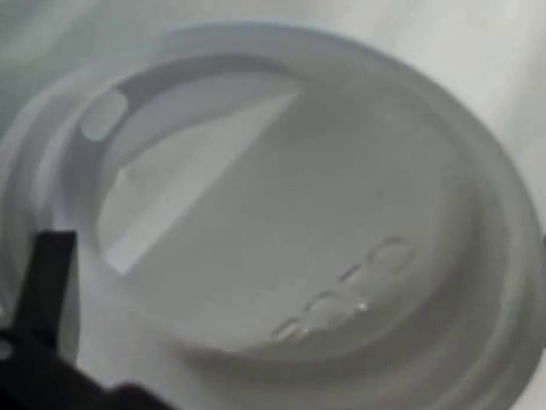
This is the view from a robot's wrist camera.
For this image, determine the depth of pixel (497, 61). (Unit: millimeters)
205 mm
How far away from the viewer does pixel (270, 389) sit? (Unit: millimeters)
189 mm
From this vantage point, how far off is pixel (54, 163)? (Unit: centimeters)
15.5 cm
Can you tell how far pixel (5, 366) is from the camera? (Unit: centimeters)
10.9 cm
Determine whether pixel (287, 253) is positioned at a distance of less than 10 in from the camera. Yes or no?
yes
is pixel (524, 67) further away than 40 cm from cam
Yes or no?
no
